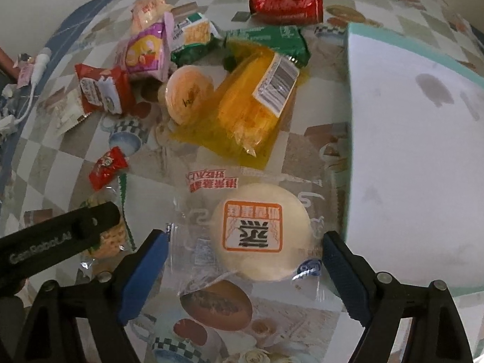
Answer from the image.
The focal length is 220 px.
[request] What's the camera's distance to the orange label near 251,225 (millimetres)? Just the number.
[reply] 104
[request] Along the viewing direction, how far away is the red bag near 278,1 (millimetres)? Just the number.
[reply] 165
[request] How wide should I open the fingers to get around the orange label near 251,225 (millimetres)? Just the number.
[reply] 29
